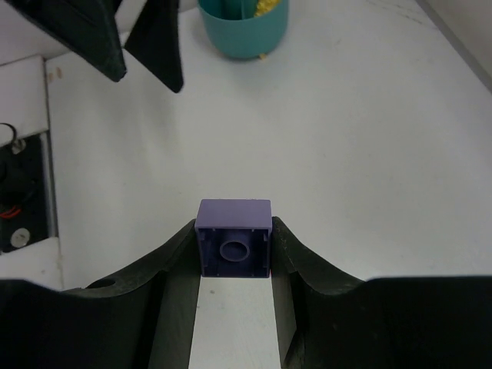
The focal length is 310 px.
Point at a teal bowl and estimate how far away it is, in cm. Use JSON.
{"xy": [244, 27], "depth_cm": 45.6}
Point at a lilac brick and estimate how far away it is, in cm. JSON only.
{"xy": [234, 246], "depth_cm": 13.1}
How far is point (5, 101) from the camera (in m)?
0.572
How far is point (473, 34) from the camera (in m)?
0.484
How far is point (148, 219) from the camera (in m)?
0.453
